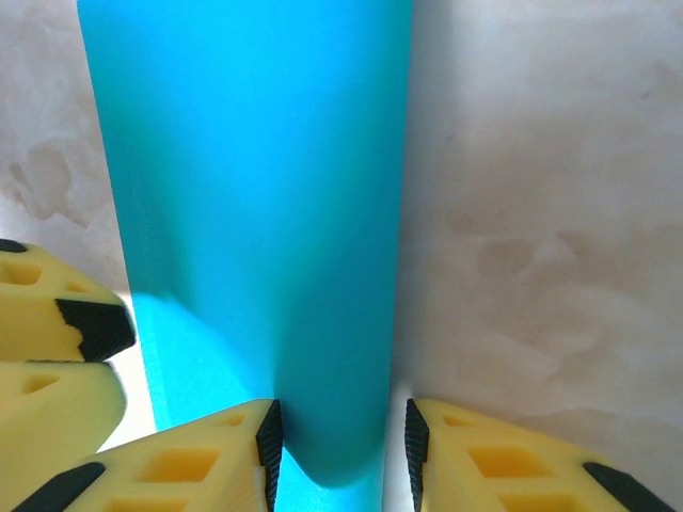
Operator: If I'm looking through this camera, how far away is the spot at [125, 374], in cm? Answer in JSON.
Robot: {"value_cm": 15.7}
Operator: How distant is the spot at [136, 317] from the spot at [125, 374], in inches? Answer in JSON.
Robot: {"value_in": 1.3}
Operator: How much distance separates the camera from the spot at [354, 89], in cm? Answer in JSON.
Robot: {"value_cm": 7.5}
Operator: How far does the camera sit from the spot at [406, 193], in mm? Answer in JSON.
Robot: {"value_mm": 82}
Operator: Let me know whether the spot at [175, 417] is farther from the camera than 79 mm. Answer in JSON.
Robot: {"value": true}
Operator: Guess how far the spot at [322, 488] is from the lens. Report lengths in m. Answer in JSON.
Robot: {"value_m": 0.110}
